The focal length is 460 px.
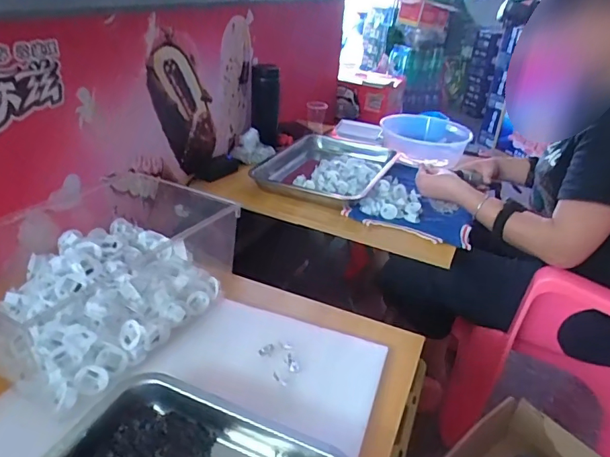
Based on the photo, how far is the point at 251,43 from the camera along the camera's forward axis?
3.704 feet

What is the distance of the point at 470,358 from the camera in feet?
3.85

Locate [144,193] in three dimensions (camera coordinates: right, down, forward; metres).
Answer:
(-0.329, -0.071, 0.942)

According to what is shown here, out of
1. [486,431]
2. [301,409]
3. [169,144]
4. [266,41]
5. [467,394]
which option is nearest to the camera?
[301,409]

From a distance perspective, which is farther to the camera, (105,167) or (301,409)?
(105,167)

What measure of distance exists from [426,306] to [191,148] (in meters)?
0.63

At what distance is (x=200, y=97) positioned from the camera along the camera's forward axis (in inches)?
40.57

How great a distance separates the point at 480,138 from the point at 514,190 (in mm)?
1475

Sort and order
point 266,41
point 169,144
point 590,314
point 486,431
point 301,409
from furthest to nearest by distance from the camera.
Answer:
point 266,41 > point 169,144 > point 590,314 > point 486,431 > point 301,409

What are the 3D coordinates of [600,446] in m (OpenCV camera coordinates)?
(0.684, 0.504, 1.061)

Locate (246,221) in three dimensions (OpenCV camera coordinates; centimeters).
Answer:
(-16.4, -2.0, 130.0)

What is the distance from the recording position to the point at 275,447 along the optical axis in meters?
0.47

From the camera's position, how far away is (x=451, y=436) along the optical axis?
1.17m

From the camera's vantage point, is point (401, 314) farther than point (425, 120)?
No

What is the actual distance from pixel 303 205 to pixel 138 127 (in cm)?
36.2

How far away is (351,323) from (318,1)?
2.838 feet

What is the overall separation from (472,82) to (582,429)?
1.96 meters

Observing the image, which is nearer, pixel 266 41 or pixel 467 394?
pixel 467 394

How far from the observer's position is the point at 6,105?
25.57 inches

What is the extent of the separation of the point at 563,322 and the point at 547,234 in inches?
7.63

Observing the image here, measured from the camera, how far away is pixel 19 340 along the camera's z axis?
531 millimetres

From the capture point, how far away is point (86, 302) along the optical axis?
0.55 m

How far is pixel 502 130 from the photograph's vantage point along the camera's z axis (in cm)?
236.0
